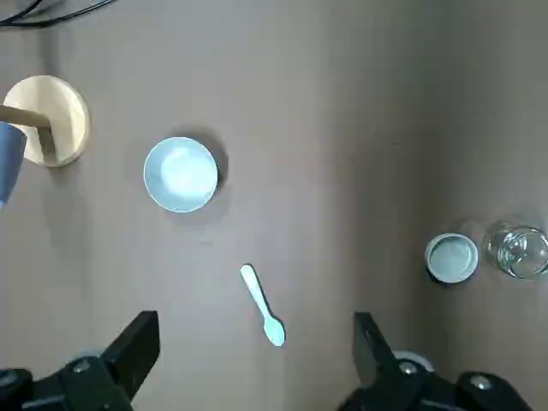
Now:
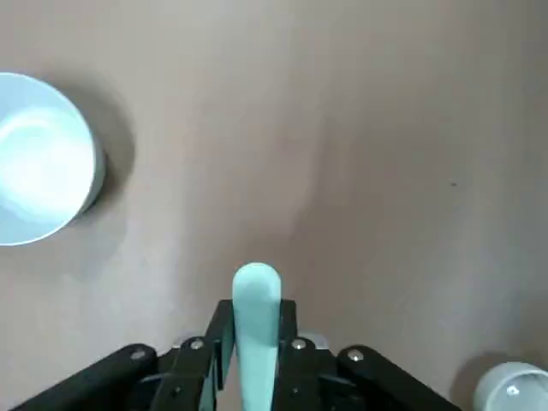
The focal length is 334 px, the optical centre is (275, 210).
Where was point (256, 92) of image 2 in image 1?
[281, 118]
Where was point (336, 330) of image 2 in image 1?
[344, 231]
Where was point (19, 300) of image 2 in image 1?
[189, 241]
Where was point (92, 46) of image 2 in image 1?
[198, 113]
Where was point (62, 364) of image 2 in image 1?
[214, 268]
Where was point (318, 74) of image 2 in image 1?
[311, 102]
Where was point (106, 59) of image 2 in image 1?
[206, 118]
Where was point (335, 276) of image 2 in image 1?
[338, 204]
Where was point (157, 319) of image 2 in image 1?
[254, 240]
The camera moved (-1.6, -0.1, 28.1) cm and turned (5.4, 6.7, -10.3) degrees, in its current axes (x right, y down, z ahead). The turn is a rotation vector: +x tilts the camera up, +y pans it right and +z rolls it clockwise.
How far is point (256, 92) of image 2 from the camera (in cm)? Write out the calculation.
Same point in image 1: (281, 118)
Lens distortion: small
With the camera's turn undone = (281, 118) rotated by (-5.4, -6.7, 10.3) degrees = (256, 150)
Parallax in y = 150 - 92 = 58 px
Pixels from centre = 150 - 210 = -60 px
Depth = (focal length * move down - pixels from centre * move ahead) / parallax = (334 * (-0.1) - (-60) * 28.1) / 58 = (-33.4 - (-1686)) / 58 = 1652.6 / 58 = 28.5 cm
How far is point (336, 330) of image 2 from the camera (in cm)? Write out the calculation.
Same point in image 1: (344, 231)
Lens distortion: small
With the camera's turn undone = (344, 231) rotated by (-5.4, -6.7, 10.3) degrees = (297, 271)
Parallax in y = 271 - 330 = -59 px
Pixels from centre = 271 - 210 = 61 px
Depth = (focal length * move down - pixels from centre * move ahead) / parallax = (334 * (-0.1) - 61 * 28.1) / (-59) = (-33.4 - 1714.1) / (-59) = -1747.5 / (-59) = 29.6 cm
